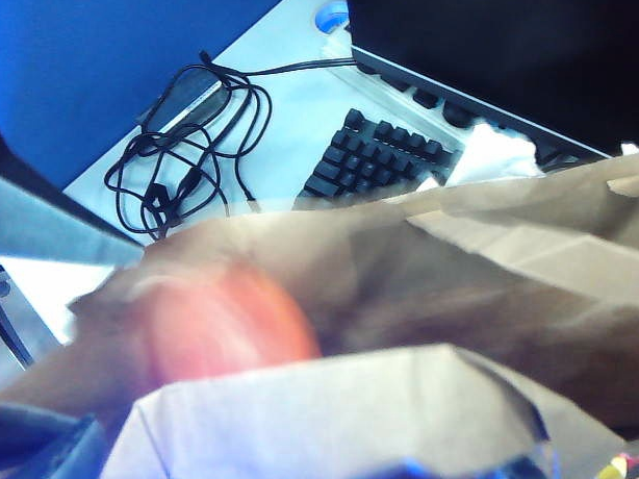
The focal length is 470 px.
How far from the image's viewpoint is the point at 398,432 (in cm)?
8.5

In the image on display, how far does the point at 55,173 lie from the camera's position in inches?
22.59

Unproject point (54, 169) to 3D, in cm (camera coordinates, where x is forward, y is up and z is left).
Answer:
(56.9, 8.3, 31.3)

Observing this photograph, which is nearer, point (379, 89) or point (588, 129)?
point (588, 129)

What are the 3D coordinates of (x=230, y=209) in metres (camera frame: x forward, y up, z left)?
(0.552, 0.035, 0.103)

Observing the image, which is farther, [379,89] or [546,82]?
[379,89]

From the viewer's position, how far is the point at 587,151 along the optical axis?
368mm

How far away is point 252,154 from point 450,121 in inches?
9.26

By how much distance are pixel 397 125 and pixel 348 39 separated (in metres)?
0.129

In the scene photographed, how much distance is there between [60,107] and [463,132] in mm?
441

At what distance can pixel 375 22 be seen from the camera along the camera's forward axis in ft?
1.272

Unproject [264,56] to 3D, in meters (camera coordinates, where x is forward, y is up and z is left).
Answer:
(0.637, 0.245, 0.073)

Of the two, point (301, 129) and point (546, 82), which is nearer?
point (546, 82)

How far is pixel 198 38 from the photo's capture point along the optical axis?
603 millimetres

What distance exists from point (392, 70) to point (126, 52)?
0.315 metres

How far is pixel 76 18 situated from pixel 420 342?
460 millimetres

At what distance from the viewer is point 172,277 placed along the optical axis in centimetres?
20.2

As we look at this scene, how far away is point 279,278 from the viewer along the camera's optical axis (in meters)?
0.236

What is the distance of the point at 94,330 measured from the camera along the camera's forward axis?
19.4 cm

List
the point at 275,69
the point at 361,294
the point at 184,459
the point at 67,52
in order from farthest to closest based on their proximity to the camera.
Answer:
the point at 275,69 → the point at 67,52 → the point at 361,294 → the point at 184,459

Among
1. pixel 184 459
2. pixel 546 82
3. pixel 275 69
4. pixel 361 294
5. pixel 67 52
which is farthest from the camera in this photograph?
pixel 275 69

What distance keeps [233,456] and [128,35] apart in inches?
21.82

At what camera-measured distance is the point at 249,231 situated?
0.231 metres
